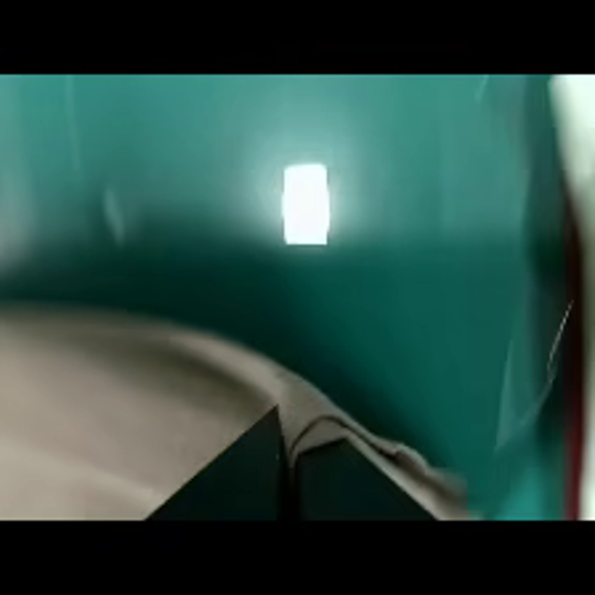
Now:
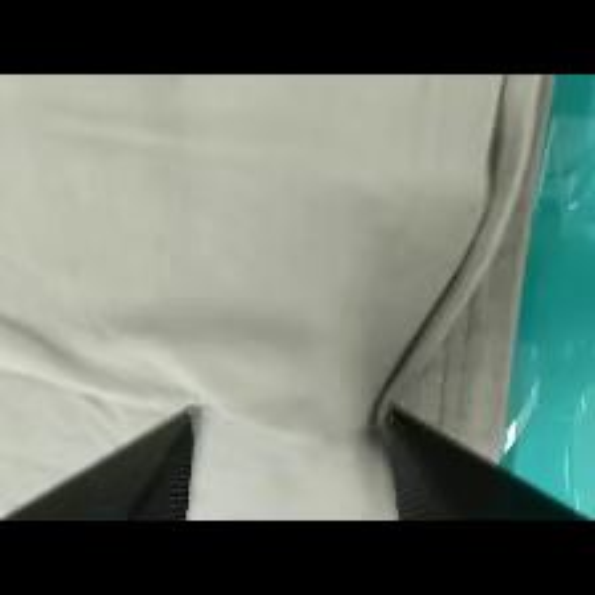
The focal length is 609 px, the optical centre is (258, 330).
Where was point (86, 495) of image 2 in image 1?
on the gripper
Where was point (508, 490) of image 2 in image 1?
on the gripper
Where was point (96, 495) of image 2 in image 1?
on the gripper
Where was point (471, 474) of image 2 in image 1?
on the gripper
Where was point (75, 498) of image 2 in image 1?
on the gripper
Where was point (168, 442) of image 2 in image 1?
on the gripper
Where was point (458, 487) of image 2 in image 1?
on the gripper
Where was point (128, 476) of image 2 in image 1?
on the gripper
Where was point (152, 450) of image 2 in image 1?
on the gripper
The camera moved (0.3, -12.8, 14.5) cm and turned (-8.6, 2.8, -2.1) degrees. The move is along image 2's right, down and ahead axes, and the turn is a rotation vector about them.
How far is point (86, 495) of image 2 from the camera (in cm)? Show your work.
In image 1: it moves with the camera, so can't triangulate
Depth ~ 11.3 cm
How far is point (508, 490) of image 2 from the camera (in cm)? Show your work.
In image 1: it moves with the camera, so can't triangulate
Depth ~ 11.2 cm
